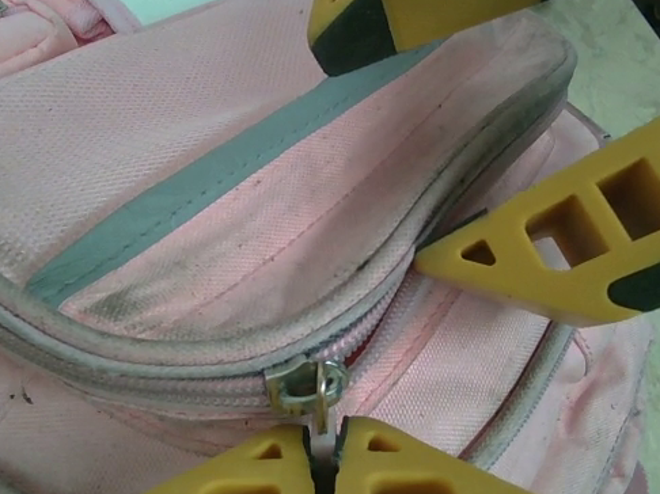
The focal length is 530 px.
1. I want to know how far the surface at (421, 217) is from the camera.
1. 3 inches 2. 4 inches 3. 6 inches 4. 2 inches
2
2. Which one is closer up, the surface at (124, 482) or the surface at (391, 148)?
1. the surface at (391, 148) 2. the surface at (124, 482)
2
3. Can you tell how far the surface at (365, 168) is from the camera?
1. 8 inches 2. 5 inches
2
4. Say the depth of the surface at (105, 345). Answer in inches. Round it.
3 inches
